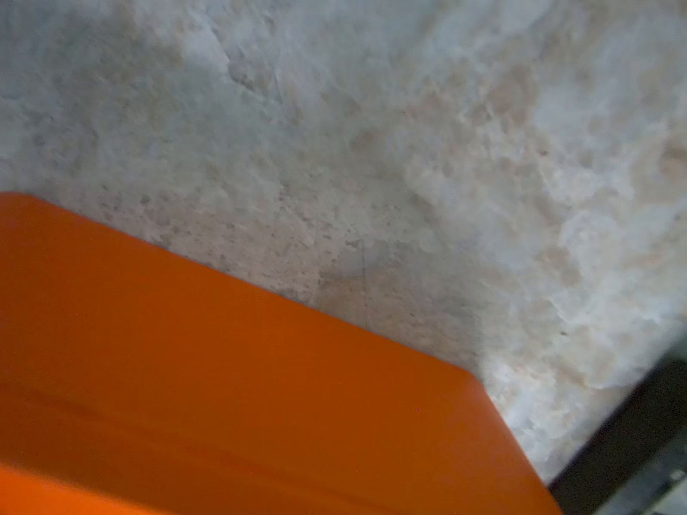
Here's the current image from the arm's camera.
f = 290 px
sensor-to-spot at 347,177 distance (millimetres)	82
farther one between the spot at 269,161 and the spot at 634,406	spot at 634,406
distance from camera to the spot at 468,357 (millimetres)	103
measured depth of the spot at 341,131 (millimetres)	78
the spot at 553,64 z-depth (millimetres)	76
